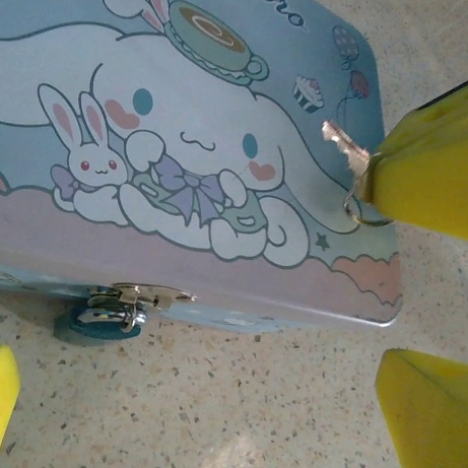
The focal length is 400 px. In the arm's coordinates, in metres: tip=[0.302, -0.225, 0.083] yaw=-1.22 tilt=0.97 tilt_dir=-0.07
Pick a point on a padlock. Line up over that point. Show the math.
Padlock: pixel (99, 322)
Going straight down, the gripper lands at: (101, 373)
Offset right in the image ≈ -0.013 m
Offset up in the image ≈ 0.014 m
Image right, in the arm's axes = (cos(yaw), sin(yaw)) = (cos(-1.22), sin(-1.22)) = (0.344, -0.939)
Image up, in the arm's axes = (-sin(yaw), cos(yaw)) = (0.939, 0.344)
Move = offset right * image right + offset up * image up = -0.013 * (0.344, -0.939) + 0.014 * (0.939, 0.344) = (0.009, 0.017) m
New position = tip + move = (0.302, -0.225) + (0.009, 0.017) = (0.311, -0.208) m
Distance to move = sqrt(0.009^2 + 0.017^2) = 0.019 m
Lined up before the move (within 0.02 m)? 0.019 < 0.02, so yes
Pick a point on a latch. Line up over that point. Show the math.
Latch: pixel (132, 295)
Going straight down, the gripper lands at: (101, 373)
Offset right in the image ≈ -0.013 m (as if seen from straight overhead; perspective puts the point's pixel right of the landing spot)
Offset up in the image ≈ 0.017 m
Image right, in the arm's axes = (cos(yaw), sin(yaw)) = (cos(-1.22), sin(-1.22)) = (0.344, -0.939)
Image up, in the arm's axes = (-sin(yaw), cos(yaw)) = (0.939, 0.344)
Move = offset right * image right + offset up * image up = -0.013 * (0.344, -0.939) + 0.017 * (0.939, 0.344) = (0.011, 0.018) m
New position = tip + move = (0.302, -0.225) + (0.011, 0.018) = (0.313, -0.207) m
Distance to move = sqrt(0.011^2 + 0.018^2) = 0.021 m
Lined up before the move (within 0.02 m)? 0.021 >= 0.02, so no
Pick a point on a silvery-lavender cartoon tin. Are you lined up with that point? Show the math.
Silvery-lavender cartoon tin: pixel (69, 113)
Going straight down, the gripper lands at: (101, 373)
Offset right in the image ≈ -0.038 m
Offset up in the image ≈ 0.056 m
Image right, in the arm's axes = (cos(yaw), sin(yaw)) = (cos(-1.22), sin(-1.22)) = (0.344, -0.939)
Image up, in the arm's axes = (-sin(yaw), cos(yaw)) = (0.939, 0.344)
Move = offset right * image right + offset up * image up = -0.038 * (0.344, -0.939) + 0.056 * (0.939, 0.344) = (0.040, 0.055) m
New position = tip + move = (0.302, -0.225) + (0.040, 0.055) = (0.342, -0.170) m
Distance to move = sqrt(0.040^2 + 0.055^2) = 0.068 m
Lined up (within 0.02 m)? 0.068 >= 0.02, so no
